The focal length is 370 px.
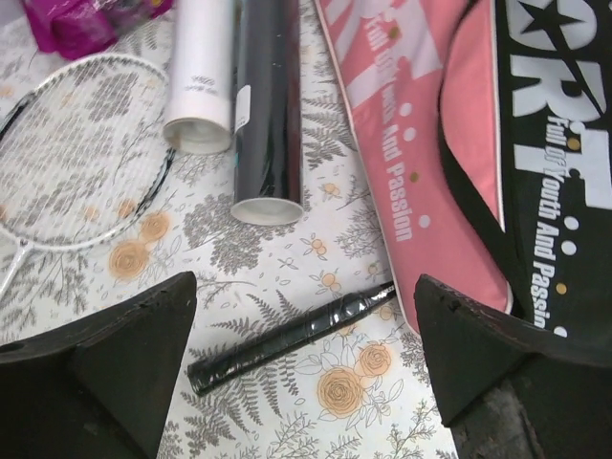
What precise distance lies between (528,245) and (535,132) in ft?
0.398

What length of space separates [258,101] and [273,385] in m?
0.259

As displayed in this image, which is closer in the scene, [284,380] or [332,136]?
[284,380]

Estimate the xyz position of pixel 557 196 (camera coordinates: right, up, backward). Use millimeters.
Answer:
(235, 34, -347)

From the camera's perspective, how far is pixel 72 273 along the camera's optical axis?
0.365m

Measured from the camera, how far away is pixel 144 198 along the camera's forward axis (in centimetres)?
37.9

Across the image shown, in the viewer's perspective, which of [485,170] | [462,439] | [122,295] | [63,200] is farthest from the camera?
[63,200]

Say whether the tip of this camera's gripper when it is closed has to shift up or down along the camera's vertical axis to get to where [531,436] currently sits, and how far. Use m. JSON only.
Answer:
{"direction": "down", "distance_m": 0.020}

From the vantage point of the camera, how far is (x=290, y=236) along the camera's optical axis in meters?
0.368

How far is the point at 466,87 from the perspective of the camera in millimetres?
284

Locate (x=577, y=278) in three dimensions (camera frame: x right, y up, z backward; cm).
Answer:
(23.6, -4.0, -32.3)

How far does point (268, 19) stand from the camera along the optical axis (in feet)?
1.244

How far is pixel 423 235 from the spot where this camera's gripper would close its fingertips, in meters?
0.180

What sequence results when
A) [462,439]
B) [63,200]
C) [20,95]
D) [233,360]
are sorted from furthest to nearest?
[20,95]
[63,200]
[233,360]
[462,439]

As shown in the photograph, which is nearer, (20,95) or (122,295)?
(122,295)

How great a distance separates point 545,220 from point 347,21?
293mm

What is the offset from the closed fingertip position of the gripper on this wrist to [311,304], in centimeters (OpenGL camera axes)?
(0.5, -4.7, -19.8)

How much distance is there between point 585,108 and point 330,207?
27.9cm

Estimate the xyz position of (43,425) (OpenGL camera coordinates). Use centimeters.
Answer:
(-4.7, -3.4, -6.6)

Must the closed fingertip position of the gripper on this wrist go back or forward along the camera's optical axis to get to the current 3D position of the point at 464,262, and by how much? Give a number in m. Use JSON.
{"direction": "forward", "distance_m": 0.124}

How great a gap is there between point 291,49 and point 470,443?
38.5 cm

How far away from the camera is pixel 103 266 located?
366mm

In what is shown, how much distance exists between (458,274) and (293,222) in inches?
6.46

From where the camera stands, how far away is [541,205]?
1.130 ft

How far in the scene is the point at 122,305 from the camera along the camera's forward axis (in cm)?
10.6

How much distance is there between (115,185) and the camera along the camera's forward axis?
39.2 cm

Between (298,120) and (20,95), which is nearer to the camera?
(298,120)
